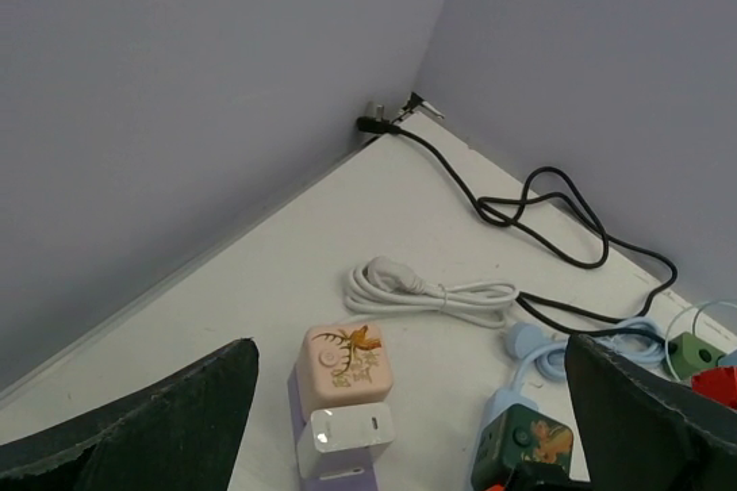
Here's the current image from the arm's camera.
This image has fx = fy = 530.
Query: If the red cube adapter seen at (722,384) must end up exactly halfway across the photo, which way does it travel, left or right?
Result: left
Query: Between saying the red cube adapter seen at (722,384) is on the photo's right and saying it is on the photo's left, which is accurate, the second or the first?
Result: the first
